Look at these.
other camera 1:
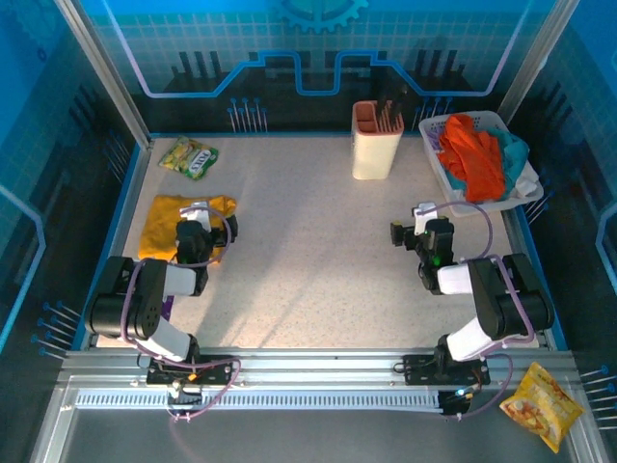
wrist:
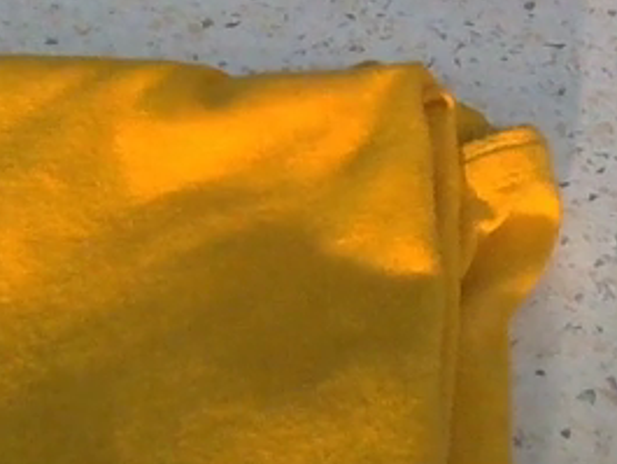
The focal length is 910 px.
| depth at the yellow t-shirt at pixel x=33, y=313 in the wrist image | 16 centimetres |
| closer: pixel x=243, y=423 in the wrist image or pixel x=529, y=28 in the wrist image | pixel x=243, y=423 in the wrist image |
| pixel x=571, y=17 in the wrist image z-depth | 24 centimetres |
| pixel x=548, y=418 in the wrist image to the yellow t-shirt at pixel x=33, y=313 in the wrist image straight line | 10 centimetres |
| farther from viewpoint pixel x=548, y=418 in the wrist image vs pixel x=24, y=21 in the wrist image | pixel x=24, y=21 in the wrist image |
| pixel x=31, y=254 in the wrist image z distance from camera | 17 centimetres |
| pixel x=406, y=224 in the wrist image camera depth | 17 centimetres |
